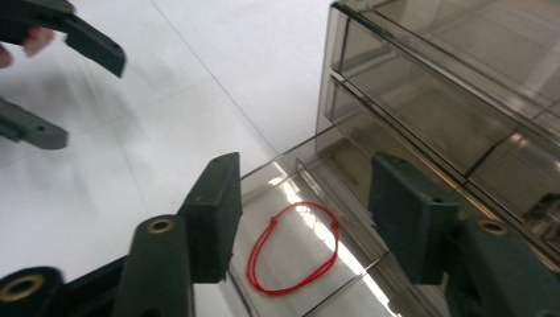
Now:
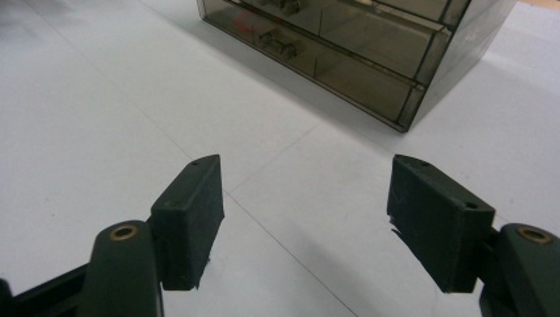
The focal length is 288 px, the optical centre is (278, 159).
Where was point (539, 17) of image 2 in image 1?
out of view
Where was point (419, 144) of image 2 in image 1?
out of view
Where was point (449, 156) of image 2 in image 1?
out of view
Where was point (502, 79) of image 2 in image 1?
out of view
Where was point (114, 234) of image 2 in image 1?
on the gripper
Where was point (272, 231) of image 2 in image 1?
out of view
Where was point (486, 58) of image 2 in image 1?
out of view
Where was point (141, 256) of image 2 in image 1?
on the gripper
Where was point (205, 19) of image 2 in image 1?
[321, 155]
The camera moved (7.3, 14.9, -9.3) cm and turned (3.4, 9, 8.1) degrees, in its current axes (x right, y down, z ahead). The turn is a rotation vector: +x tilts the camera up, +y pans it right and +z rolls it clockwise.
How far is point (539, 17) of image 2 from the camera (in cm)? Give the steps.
Same point in image 1: out of view, so can't triangulate
Estimated depth ≈ 29.4 cm
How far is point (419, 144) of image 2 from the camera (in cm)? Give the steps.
Same point in image 1: out of view, so can't triangulate
Estimated depth ≈ 18.3 cm
